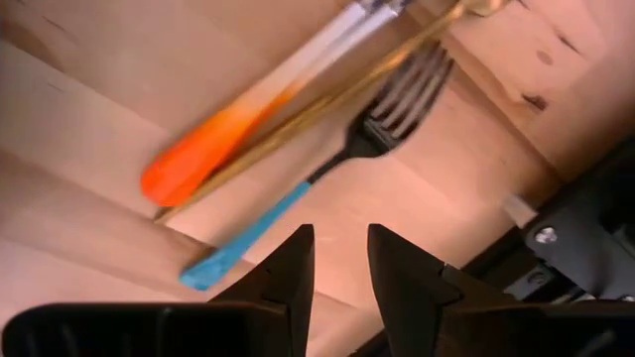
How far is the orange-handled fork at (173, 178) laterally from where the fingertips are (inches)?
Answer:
2.7 inches to the left
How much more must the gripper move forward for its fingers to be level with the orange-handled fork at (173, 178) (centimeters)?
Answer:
3.0 centimeters
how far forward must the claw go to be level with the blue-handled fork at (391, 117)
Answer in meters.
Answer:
0.041 meters
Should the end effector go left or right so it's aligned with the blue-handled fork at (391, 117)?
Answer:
Right
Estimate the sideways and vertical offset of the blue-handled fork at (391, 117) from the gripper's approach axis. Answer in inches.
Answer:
0.8 inches to the right / 1.3 inches up
